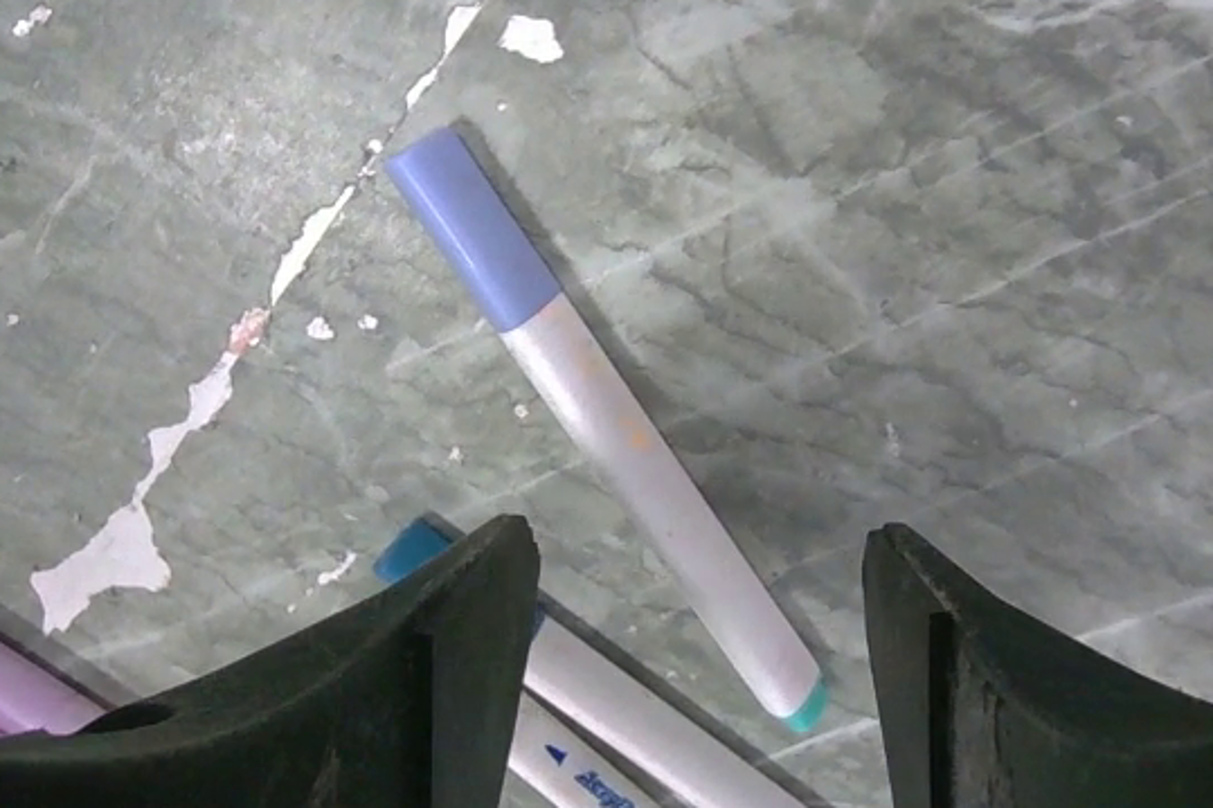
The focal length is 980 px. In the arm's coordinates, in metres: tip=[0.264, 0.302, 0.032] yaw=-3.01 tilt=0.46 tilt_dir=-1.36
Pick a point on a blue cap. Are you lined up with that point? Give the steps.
Blue cap: pixel (442, 183)
Where the gripper would land: (708, 470)
Offset right in the image ≈ -0.039 m
Offset up in the image ≈ 0.051 m
Image right, in the arm's axes = (cos(yaw), sin(yaw)) = (cos(-3.01), sin(-3.01)) = (-0.991, -0.131)
Image up, in the arm's axes = (-sin(yaw), cos(yaw)) = (0.131, -0.991)
Move = offset right × image right + offset up × image up = -0.039 × (-0.991, -0.131) + 0.051 × (0.131, -0.991) = (0.045, -0.045) m
Goal = tip + move = (0.264, 0.302) + (0.045, -0.045) = (0.309, 0.257) m
Distance to move = √(0.045² + (-0.045)²) = 0.064 m
Lined up (within 0.02 m)? 0.064 ≥ 0.02, so no
